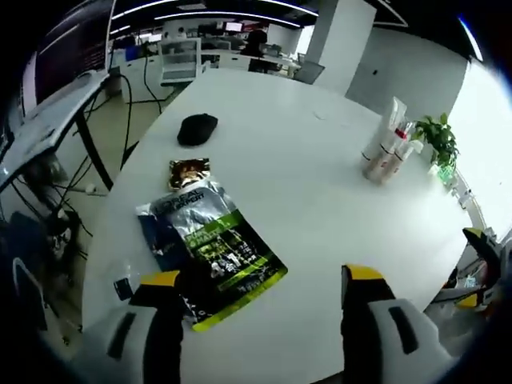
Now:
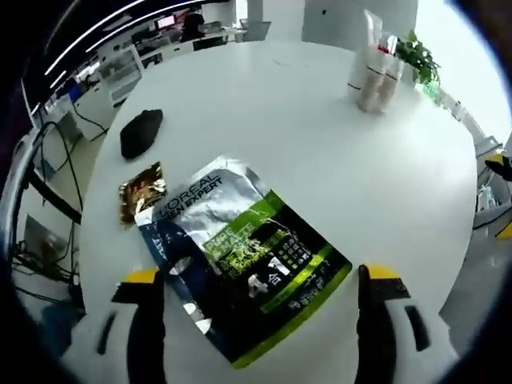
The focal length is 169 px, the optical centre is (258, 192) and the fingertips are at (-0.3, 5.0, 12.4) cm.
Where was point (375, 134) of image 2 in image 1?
[370, 202]
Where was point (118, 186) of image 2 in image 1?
[168, 160]
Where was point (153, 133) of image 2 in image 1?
[207, 134]
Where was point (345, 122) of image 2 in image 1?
[347, 183]
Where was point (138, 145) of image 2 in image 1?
[193, 137]
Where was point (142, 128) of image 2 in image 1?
[200, 126]
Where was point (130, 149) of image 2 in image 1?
[186, 137]
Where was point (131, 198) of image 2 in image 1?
[180, 174]
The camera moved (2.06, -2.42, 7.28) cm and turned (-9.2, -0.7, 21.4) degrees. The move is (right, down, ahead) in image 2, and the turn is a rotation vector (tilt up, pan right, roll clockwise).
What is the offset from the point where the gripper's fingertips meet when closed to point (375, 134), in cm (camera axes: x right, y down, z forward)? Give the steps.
Same point in image 1: (370, 202)
Lens distortion: too large to triangulate
Estimated depth ≈ 20.1 cm
Right of the camera ≈ 17.8 cm
Down from the camera ≈ -8.8 cm
From the fingertips = (right, down, depth) − fingertips = (17.8, -8.8, 20.1) − (-0.3, 5.0, 12.4) = (18.1, -13.8, 7.7) cm
Between the fingers? no
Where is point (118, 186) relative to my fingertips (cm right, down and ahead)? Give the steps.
Same point in image 1: (168, 160)
Lens distortion: too large to triangulate
Estimated depth ≈ 15.8 cm
Right of the camera ≈ -17.8 cm
Down from the camera ≈ -0.7 cm
From the fingertips = (right, down, depth) − fingertips = (-17.8, -0.7, 15.8) − (-0.3, 5.0, 12.4) = (-17.5, -5.7, 3.4) cm
Between the fingers? no
